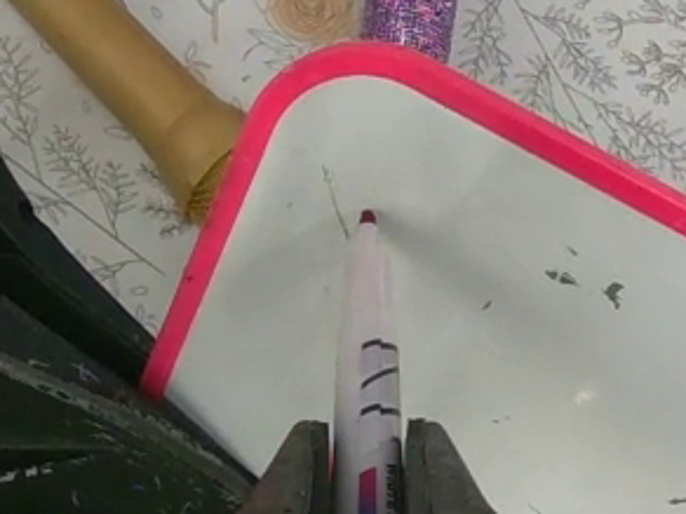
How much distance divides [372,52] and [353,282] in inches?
1.74

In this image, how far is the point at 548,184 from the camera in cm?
18.5

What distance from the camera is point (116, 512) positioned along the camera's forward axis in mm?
218

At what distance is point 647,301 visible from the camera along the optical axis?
0.187 m

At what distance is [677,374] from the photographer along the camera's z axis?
0.191 m

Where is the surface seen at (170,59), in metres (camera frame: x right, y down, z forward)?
(-0.068, -0.077, 0.410)

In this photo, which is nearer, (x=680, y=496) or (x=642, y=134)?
(x=680, y=496)

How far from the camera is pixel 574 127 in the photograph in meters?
0.452

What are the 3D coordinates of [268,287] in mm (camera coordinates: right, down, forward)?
(-15, 6, 209)

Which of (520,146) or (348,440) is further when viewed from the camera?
(520,146)

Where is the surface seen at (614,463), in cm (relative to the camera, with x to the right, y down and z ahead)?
(5.5, 4.2, 20.2)

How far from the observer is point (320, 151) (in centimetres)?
19.6

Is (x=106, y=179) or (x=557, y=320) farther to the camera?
(x=106, y=179)

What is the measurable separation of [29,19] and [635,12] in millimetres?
270

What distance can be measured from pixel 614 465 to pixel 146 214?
264mm

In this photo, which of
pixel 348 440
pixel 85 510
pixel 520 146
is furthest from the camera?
pixel 85 510

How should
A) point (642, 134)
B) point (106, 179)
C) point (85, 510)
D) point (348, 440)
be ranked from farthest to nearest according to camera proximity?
1. point (642, 134)
2. point (106, 179)
3. point (85, 510)
4. point (348, 440)

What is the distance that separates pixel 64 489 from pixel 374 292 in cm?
9.1

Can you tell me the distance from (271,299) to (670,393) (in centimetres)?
8.1

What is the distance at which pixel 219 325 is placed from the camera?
21.7cm

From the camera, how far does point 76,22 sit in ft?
1.363

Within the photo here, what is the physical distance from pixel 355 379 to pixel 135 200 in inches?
11.39

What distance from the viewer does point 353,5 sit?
0.462m
